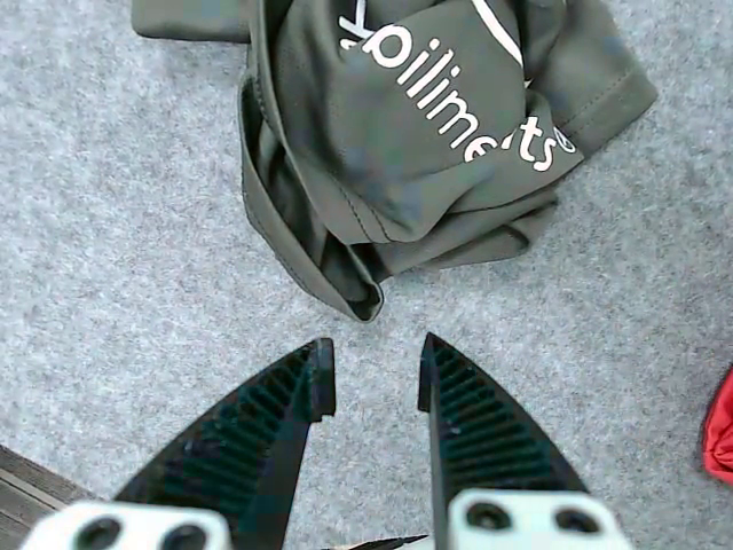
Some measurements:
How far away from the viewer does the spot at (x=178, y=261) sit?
The depth is 25.1 centimeters.

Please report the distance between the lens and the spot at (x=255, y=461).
Around 9.0 centimeters.

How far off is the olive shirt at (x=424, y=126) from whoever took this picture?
Looks like 18.2 centimeters.

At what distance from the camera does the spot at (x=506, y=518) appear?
About 7.3 centimeters from the camera.

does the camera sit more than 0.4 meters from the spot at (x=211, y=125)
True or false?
False

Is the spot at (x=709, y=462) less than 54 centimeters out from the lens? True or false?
True

